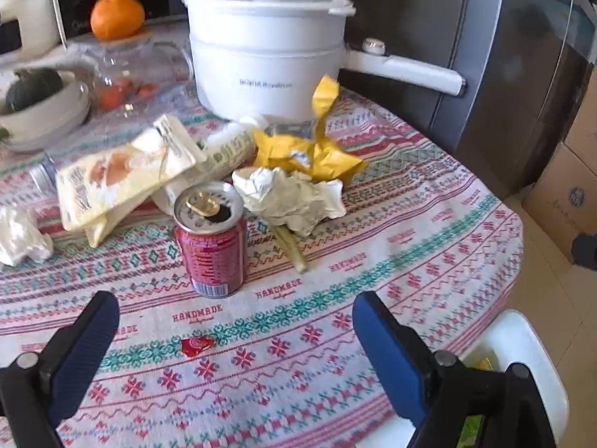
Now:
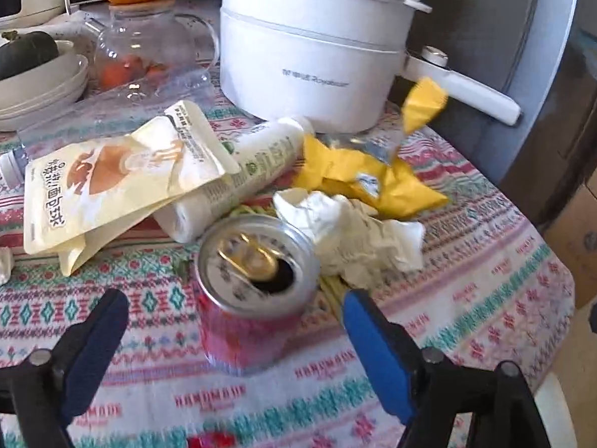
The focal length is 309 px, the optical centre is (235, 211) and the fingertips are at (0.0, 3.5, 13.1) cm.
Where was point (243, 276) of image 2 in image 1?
[200, 215]
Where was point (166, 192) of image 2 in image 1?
[158, 179]
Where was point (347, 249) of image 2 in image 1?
[285, 204]
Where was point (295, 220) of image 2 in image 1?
[246, 189]
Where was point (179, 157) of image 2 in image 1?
[165, 155]
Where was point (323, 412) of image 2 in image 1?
[278, 321]
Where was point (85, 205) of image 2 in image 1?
[104, 195]
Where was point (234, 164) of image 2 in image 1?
[203, 156]
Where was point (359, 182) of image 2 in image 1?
[294, 157]
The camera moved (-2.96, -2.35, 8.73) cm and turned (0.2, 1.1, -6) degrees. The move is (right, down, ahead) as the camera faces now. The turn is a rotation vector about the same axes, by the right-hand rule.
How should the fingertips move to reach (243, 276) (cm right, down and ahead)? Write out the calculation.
In image 1: (200, 215)
Lens distortion: small
Without the rotation = (200, 215) rotated by (-0.2, -1.1, 6) degrees = (194, 212)
Disparity in y = 212 − 276 = -64 px
Pixels from centre = 212 − 211 = 1 px
Depth = (focal length × move down − pixels from centre × move ahead) ÷ disparity = (309 × (-2.35) − 1 × 8.73) ÷ (-64) = (-726.15 − 8.73) ÷ (-64) = -734.88 ÷ (-64) = 11.5 cm
Right of the camera = (x − centre x) × depth ÷ focal length = (243 − 235) × 11.5 ÷ 309 = 0.3 cm
Down from the camera = (y − centre y) × depth ÷ focal length = (276 − 211) × 11.5 ÷ 309 = 2.4 cm
Offset = (right, down, depth) − fingertips = (0.3, 2.4, 11.5) − (0.0, 3.5, 13.1) = (0.3, -1.1, -1.6) cm
Between the fingers? maybe
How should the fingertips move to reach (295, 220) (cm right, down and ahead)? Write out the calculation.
In image 1: (246, 189)
Lens distortion: small
Without the rotation = (246, 189) rotated by (-0.2, -1.1, 6) degrees = (242, 191)
Disparity in x = 242 − 295 = -53 px
Pixels from centre = 242 − 235 = 7 px
Depth = (focal length × move right − pixels from centre × move ahead) ÷ disparity = (309 × (-2.96) − 7 × 8.73) ÷ (-53) = (-914.64 − 61.11) ÷ (-53) = -975.75 ÷ (-53) = 18.4 cm
Right of the camera = (x − centre x) × depth ÷ focal length = (295 − 235) × 18.4 ÷ 309 = 3.6 cm
Down from the camera = (y − centre y) × depth ÷ focal length = (220 − 211) × 18.4 ÷ 309 = 0.5 cm
Offset = (right, down, depth) − fingertips = (3.6, 0.5, 18.4) − (0.0, 3.5, 13.1) = (3.6, -3.0, 5.3) cm
Between the fingers? no
